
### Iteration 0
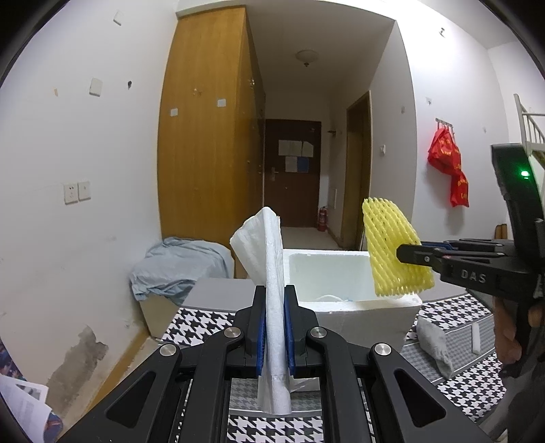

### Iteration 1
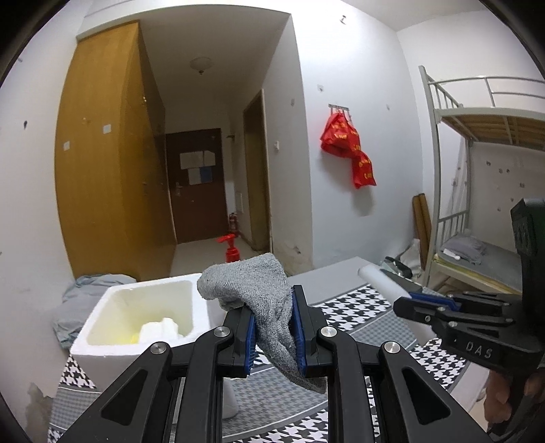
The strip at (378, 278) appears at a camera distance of 0.19 metres.
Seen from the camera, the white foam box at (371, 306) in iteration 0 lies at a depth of 0.20 metres.
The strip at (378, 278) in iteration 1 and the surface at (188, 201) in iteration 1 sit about 3.79 metres from each other.
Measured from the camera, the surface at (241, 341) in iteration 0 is 0.08 metres away.
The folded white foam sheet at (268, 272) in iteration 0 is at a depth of 0.11 metres.
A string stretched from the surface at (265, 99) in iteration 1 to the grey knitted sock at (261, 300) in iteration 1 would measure 2.27 metres.
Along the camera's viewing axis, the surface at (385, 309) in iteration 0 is 0.19 metres out.
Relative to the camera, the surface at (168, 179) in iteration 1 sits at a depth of 3.29 metres.
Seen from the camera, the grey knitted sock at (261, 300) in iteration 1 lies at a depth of 0.10 metres.
